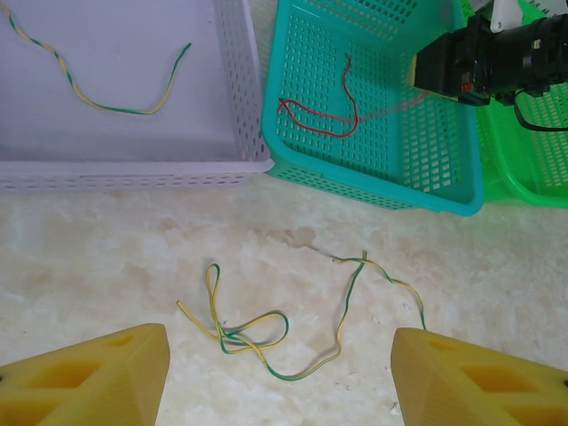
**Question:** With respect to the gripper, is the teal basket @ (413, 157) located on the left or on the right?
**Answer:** Hmm, right.

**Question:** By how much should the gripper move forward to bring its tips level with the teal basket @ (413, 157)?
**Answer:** 0.387m along the approach axis.

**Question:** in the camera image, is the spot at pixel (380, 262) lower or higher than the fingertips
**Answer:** In the camera image, the spot at pixel (380, 262) appears higher than the fingertips.

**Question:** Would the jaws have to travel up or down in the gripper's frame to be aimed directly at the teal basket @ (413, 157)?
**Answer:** It's down.

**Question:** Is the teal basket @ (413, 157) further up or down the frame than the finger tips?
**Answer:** In the frame, the teal basket @ (413, 157) appears further up.

